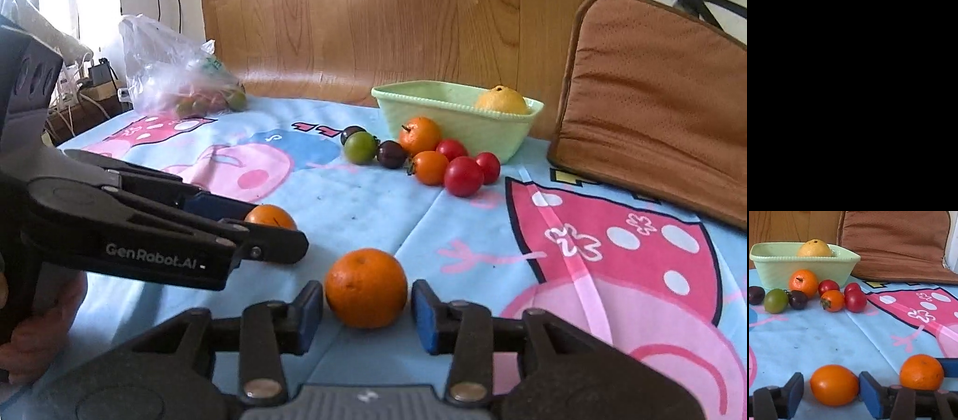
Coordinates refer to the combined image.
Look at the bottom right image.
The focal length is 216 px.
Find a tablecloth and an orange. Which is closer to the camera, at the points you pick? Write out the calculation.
Tablecloth: pixel (829, 337), depth ≈ 22.3 cm
Orange: pixel (835, 385), depth ≈ 14.2 cm
Depths: 14.2 < 22.3
Closer to the camera: orange
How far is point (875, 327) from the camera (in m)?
0.250
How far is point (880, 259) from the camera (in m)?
0.510
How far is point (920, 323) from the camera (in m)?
0.270
